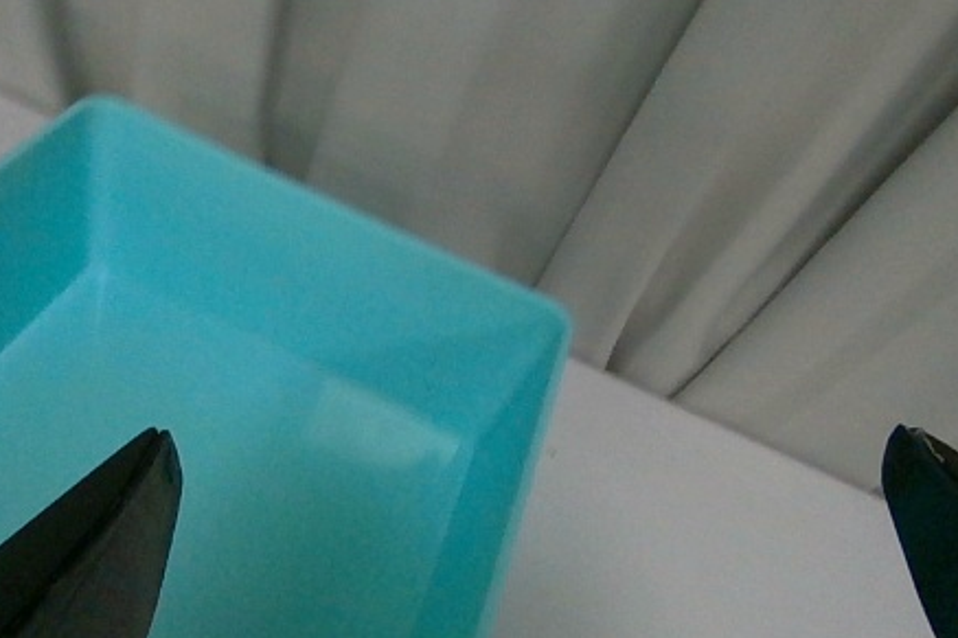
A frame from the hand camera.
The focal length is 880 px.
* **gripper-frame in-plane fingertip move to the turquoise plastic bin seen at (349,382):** 5 centimeters left; 21 centimeters down
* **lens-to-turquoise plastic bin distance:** 45 centimeters
